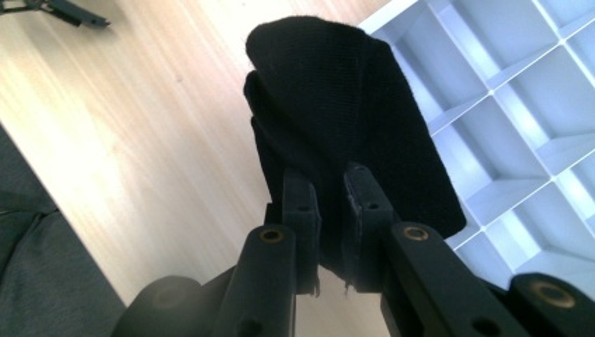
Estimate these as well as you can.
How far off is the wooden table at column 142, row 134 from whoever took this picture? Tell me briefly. Estimated at 0.264 metres.
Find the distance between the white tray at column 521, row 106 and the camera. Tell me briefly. Approximately 0.259 metres.
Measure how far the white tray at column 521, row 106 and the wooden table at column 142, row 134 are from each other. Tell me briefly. Roughly 0.327 metres.
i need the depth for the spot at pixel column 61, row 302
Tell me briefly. Roughly 0.331 metres.
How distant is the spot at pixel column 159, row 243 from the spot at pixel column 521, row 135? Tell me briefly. Best guess: 0.294 metres.
